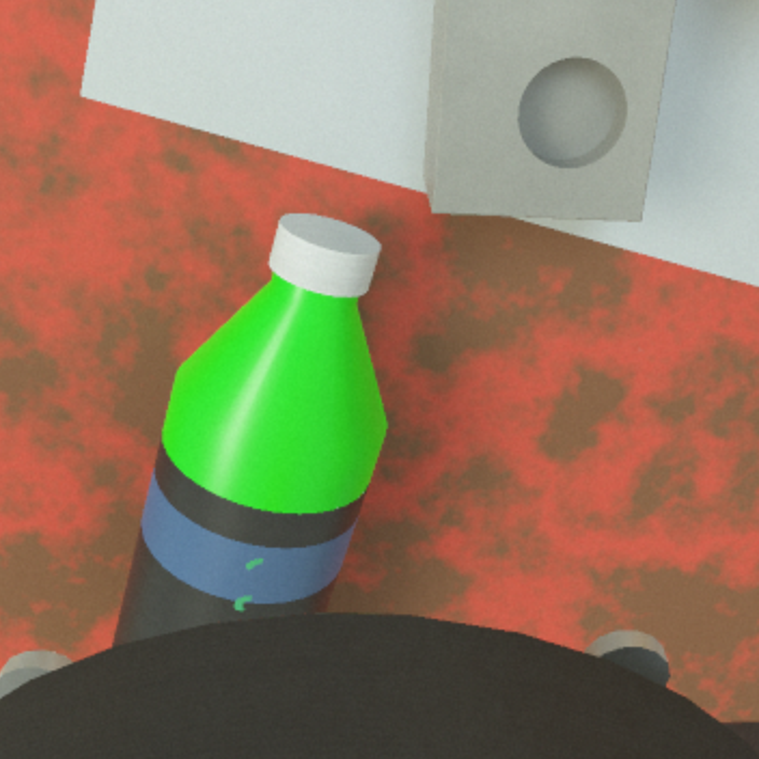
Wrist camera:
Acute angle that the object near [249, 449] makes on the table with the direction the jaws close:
71°
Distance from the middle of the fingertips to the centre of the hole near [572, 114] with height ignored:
0.06 m
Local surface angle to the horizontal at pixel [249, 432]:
32°
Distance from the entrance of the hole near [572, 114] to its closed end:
0.01 m
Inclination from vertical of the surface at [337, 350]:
45°
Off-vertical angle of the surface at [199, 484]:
58°
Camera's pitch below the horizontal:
64°
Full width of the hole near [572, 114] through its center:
0.03 m
